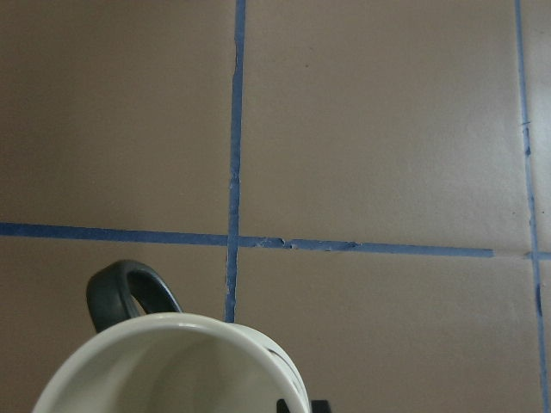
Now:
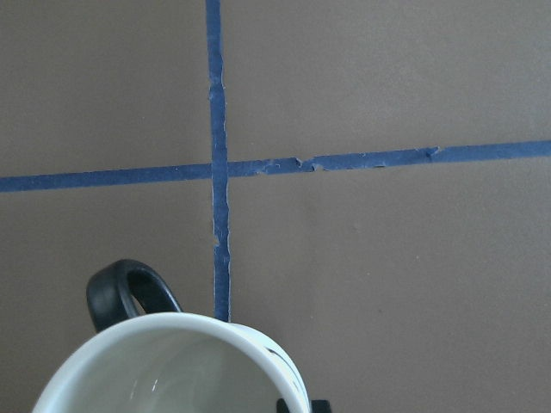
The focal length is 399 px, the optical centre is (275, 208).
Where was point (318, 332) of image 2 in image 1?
[285, 350]
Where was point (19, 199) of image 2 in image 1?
[77, 245]
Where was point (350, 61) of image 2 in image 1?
[319, 178]
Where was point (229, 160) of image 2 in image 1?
[239, 234]
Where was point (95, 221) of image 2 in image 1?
hidden
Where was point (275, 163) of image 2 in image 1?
[269, 240]
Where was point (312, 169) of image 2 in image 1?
[290, 247]
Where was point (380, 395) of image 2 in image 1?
[315, 387]
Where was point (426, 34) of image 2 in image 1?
[362, 169]
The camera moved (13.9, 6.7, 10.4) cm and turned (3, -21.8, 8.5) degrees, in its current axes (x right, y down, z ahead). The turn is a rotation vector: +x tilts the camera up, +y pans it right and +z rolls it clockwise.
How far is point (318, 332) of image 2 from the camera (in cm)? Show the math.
In image 1: (285, 350)
Lens distortion: small
Without the rotation = (285, 350) rotated by (-3, 21.8, -8.5) degrees = (474, 374)
Disparity in x = 474 - 318 = 156 px
Pixels from centre = 474 - 275 = 199 px
Depth = (focal length × move right - pixels from centre × move ahead) / disparity = (399 × 13.9 - 199 × 10.4) / 156 = (5546.1 - 2069.6) / 156 = 3476.5 / 156 = 22.3 cm
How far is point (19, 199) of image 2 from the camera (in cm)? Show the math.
In image 1: (77, 245)
Lens distortion: small
Without the rotation = (77, 245) rotated by (-3, 21.8, -8.5) degrees = (250, 277)
Disparity in x = 250 - 19 = 231 px
Pixels from centre = 250 - 275 = -25 px
Depth = (focal length × move right - pixels from centre × move ahead) / disparity = (399 × 13.9 - (-25) × 10.4) / 231 = (5546.1 - (-260)) / 231 = 5806.1 / 231 = 25.1 cm
